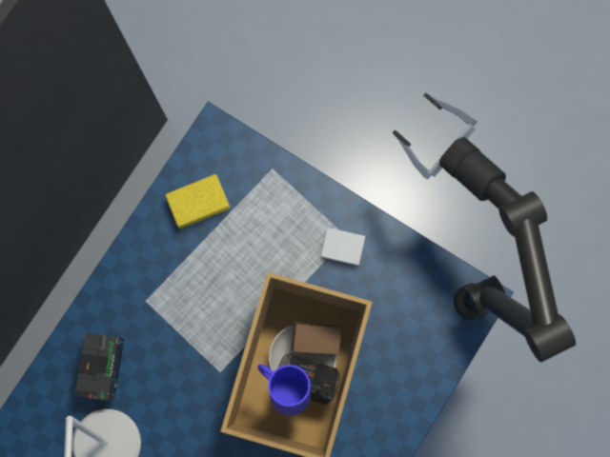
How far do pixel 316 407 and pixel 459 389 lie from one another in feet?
2.38

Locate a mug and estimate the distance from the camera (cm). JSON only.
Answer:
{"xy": [287, 388], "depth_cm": 188.2}

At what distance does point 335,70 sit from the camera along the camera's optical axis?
276.1 centimetres

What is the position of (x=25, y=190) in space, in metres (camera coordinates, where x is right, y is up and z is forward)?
(-0.578, 0.078, 2.069)

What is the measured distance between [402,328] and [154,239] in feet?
1.78

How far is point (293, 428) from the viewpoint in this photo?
201.1cm

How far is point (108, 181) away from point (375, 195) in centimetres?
70.9

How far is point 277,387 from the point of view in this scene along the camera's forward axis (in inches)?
74.14

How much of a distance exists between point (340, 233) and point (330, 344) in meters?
0.23

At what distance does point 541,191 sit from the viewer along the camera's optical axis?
270.9 centimetres

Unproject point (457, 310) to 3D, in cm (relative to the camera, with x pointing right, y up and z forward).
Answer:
(31.0, -16.8, 203.8)

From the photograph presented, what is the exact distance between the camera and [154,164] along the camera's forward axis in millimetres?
2722

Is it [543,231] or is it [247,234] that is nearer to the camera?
[247,234]

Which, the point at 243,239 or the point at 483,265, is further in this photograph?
the point at 483,265

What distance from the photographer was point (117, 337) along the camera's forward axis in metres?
1.97

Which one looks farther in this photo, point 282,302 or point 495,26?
point 495,26

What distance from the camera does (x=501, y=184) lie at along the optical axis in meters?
1.67

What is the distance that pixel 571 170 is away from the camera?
2718mm
